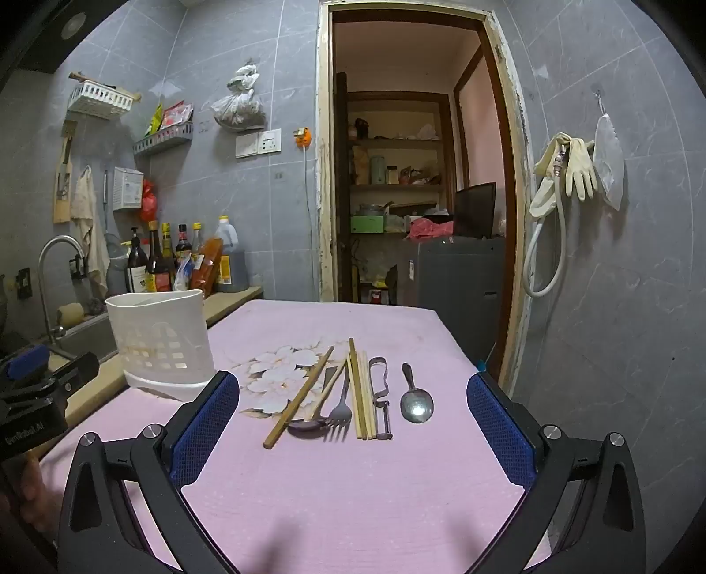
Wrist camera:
Q: Which sits in front relative to the camera, point <342, 460> or point <381, 92>?
A: Point <342, 460>
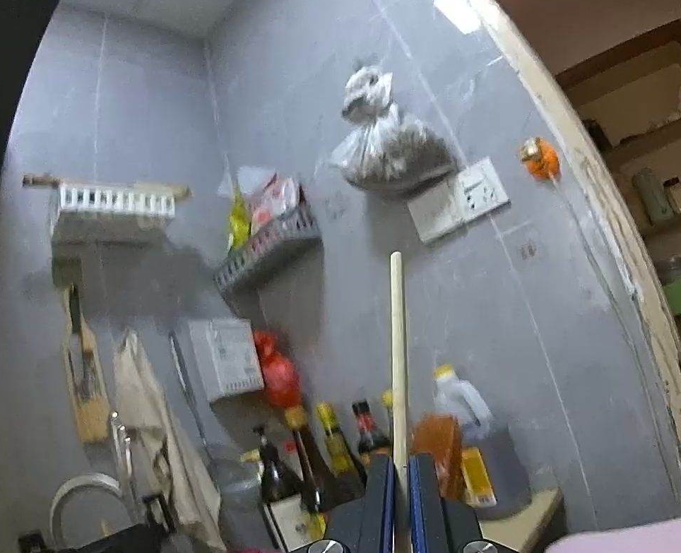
Q: Which sits in front relative to the camera, point <256, 26> or point <496, 65>?
A: Point <496, 65>
